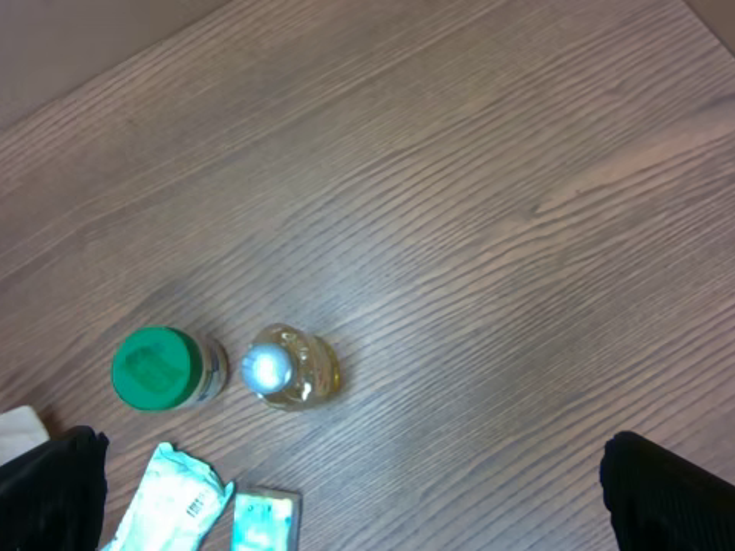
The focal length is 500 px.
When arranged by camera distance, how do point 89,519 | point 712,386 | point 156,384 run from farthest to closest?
1. point 712,386
2. point 156,384
3. point 89,519

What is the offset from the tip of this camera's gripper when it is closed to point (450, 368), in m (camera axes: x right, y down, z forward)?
(0.076, 0.050, 0.357)

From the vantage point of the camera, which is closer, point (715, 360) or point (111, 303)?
point (715, 360)

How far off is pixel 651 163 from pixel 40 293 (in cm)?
61.6

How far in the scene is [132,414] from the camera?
0.47m

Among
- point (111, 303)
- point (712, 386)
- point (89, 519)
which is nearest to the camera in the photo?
point (89, 519)

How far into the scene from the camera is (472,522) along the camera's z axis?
0.43 m

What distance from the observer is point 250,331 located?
0.47m

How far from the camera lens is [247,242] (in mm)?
490

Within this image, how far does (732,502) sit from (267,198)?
468mm

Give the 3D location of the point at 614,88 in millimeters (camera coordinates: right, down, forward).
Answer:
(247, -187, 492)

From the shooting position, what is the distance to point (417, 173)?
1.610 feet

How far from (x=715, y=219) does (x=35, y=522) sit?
54.5cm

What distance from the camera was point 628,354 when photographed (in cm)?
44.3

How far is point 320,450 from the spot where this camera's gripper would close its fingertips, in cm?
37.5

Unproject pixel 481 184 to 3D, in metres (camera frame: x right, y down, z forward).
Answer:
(0.111, -0.089, 0.484)

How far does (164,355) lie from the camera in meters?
0.39

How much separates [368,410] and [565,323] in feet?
0.64

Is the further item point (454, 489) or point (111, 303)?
point (111, 303)

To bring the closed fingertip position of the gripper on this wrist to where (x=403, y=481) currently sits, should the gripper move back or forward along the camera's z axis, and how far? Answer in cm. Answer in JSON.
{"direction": "forward", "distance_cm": 34.2}

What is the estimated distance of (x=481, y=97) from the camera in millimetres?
501

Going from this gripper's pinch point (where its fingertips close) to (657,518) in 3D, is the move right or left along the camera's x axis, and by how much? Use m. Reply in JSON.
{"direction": "right", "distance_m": 0.049}

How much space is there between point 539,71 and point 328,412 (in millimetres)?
397

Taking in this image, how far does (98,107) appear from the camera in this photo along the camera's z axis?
0.53 metres

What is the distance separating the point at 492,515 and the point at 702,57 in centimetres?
48.5

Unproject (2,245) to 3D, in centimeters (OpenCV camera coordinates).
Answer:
(-38.0, -3.1, 51.0)
